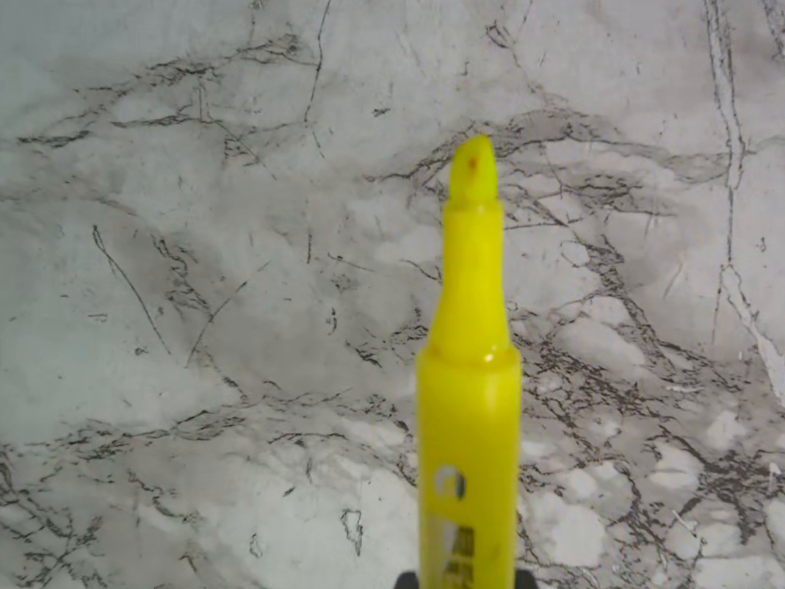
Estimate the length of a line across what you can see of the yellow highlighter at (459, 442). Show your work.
True size: about 1.3 cm
Edges: (419, 442), (518, 442)
Size in pixels = 518 - 419 = 99 px
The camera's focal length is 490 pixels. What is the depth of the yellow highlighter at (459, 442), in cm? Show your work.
Depth = focal length * true size / size in pixels = 490 * 1.3 / 99 = 6.4 cm
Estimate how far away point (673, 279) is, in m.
0.194
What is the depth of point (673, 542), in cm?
18.3
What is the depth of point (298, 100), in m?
0.208
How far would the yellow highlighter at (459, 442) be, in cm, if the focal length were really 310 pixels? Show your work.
Depth = focal length * true size / size in pixels = 310 * 1.3 / 99 = 4.1 cm
